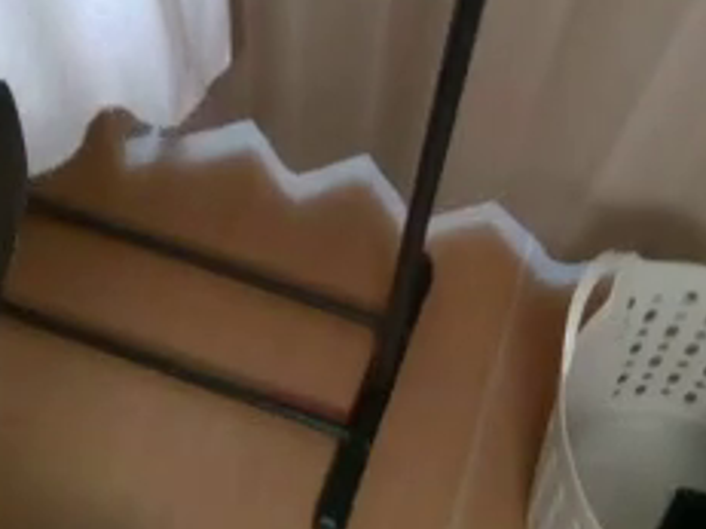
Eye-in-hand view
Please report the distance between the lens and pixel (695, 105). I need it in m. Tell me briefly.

It's about 1.13 m away.

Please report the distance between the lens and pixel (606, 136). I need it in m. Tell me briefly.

It's about 1.20 m away.

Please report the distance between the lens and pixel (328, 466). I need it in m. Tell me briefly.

It's about 1.26 m away.

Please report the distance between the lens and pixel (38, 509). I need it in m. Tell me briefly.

It's about 1.20 m away.

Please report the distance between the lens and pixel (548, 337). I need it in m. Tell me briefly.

It's about 1.38 m away.

